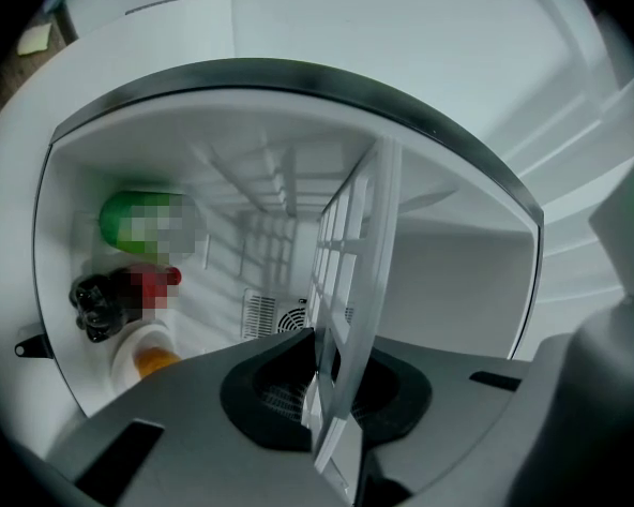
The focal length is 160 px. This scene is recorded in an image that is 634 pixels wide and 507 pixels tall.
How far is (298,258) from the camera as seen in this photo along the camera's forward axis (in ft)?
0.840

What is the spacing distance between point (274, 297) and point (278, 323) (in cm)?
4.9

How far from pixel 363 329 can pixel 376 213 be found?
0.140 feet

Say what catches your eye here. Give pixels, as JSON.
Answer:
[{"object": "shelf", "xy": [350, 284]}, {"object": "green container", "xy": [132, 220]}]

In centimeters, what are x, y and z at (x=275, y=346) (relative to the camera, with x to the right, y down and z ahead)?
(-2.1, 4.8, 7.5)

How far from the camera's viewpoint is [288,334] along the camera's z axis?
3.54 inches

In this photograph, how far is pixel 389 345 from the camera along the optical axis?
72 millimetres

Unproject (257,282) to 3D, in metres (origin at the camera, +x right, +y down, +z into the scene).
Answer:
(-0.098, 0.048, 0.258)

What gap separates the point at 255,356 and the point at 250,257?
206 millimetres

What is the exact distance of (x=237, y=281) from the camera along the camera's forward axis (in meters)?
0.255

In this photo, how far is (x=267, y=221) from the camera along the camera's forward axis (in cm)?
24.2

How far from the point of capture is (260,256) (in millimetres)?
252

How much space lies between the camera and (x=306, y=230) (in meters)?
0.250

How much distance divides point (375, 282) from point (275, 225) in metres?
0.215

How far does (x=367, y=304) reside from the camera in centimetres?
5.5
